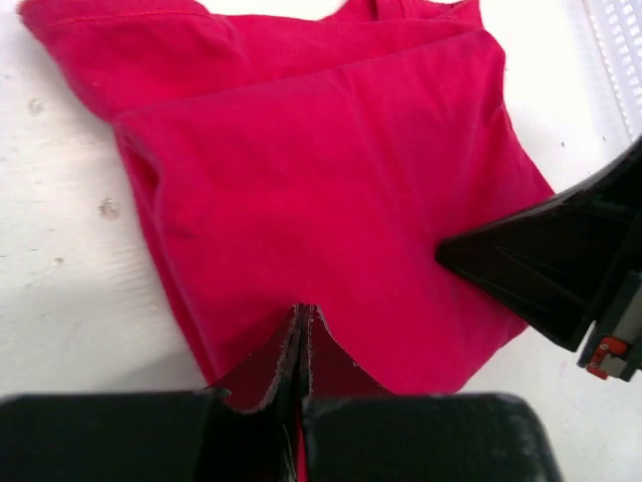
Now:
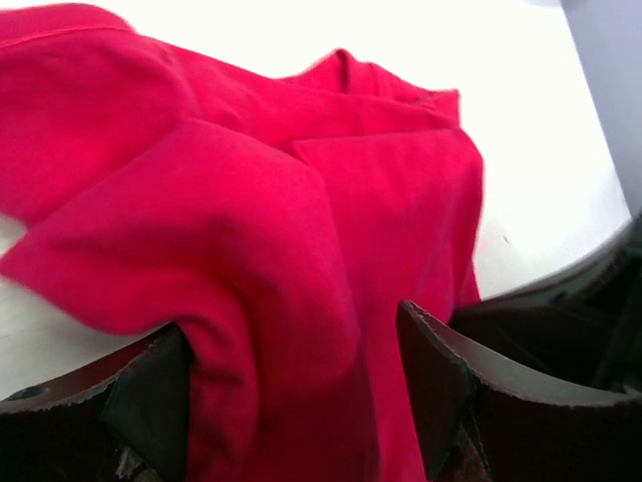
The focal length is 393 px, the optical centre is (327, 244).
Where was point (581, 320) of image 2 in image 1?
moved
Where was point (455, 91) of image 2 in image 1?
out of view
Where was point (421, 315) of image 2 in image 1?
on the gripper
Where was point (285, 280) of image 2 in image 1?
out of view
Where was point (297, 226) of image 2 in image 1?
out of view
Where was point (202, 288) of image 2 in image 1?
out of view
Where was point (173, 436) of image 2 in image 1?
on the gripper
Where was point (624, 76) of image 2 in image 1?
out of view
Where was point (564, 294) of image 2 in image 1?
moved
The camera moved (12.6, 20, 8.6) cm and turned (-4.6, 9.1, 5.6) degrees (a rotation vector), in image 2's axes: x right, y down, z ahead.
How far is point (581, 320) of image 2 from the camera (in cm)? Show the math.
Same point in image 1: it moved, so can't triangulate
Depth ≈ 15.7 cm
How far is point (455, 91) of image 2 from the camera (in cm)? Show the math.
Same point in image 1: out of view, so can't triangulate
Depth ≈ 25.0 cm
